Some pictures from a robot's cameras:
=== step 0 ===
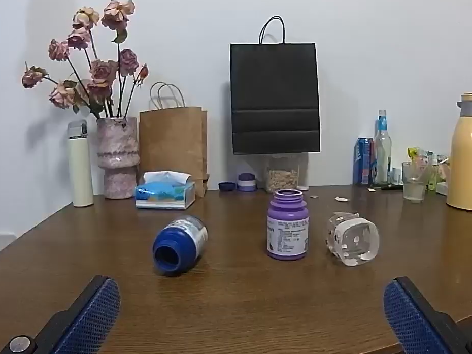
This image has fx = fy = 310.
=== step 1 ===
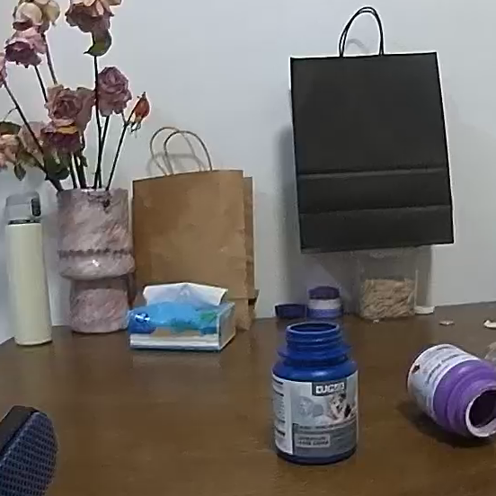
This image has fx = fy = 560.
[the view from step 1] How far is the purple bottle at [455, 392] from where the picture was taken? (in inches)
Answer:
16 inches
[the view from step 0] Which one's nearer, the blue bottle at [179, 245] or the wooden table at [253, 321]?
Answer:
the wooden table
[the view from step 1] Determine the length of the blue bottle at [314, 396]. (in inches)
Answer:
4 inches
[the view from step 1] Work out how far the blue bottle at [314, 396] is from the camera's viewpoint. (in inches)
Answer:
15 inches
